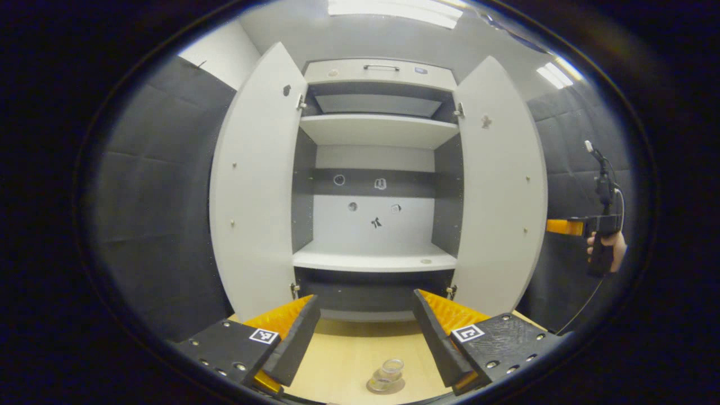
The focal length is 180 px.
(1) Locate any cabinet shelves and estimate the distance from the camera (centimeters).
Solution: (x=374, y=259), 51.8 centimetres
(2) Can you tell how far the surface at (x=217, y=225) is from the camera?
Solution: ~19.3 centimetres.
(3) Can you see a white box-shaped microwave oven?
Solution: No.
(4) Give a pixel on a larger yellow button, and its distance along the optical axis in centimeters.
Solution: I can't tell, because I don't see any larger yellow button.
